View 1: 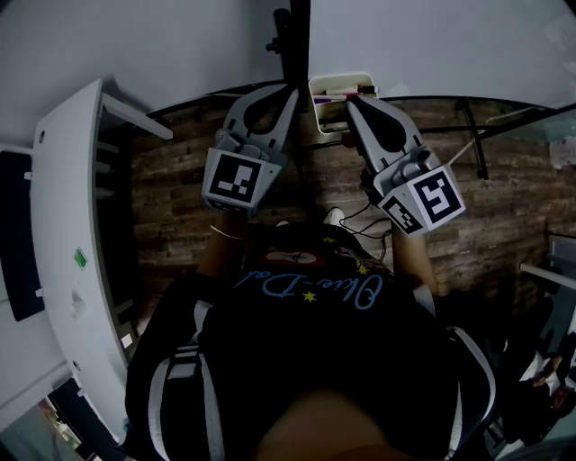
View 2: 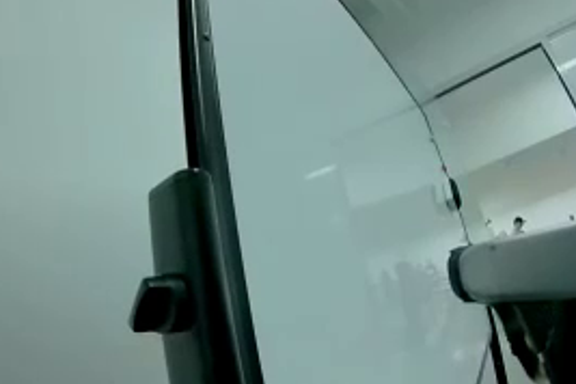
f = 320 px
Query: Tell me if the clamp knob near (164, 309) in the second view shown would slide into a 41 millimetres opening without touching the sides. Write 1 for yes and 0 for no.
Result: 1
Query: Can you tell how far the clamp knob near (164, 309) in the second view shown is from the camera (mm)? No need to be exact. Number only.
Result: 115
